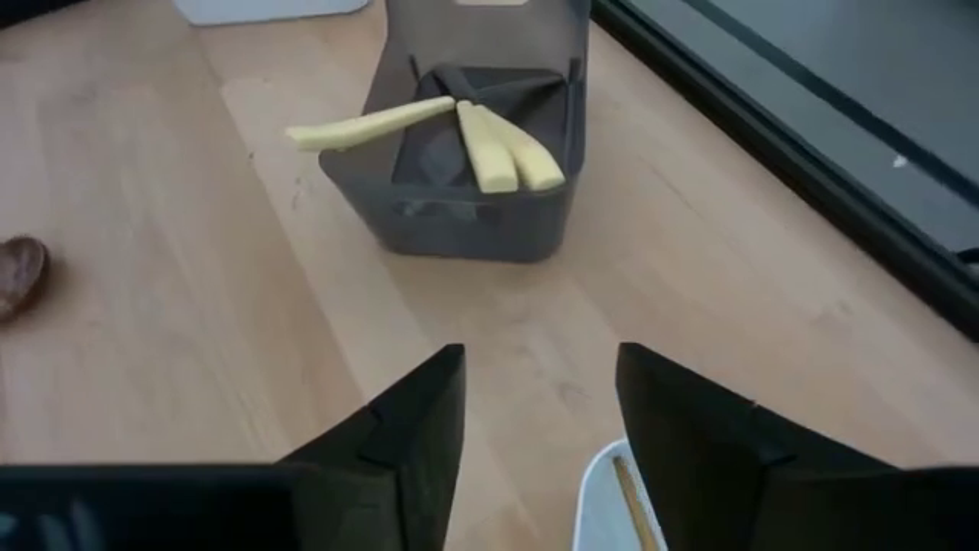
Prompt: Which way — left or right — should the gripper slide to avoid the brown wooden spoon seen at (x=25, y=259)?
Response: Right

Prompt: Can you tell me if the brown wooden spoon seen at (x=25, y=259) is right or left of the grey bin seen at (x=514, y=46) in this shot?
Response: Left

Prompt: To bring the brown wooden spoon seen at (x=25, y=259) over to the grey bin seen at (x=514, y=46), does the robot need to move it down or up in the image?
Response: Up

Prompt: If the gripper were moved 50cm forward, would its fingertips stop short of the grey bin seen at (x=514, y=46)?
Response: Nope

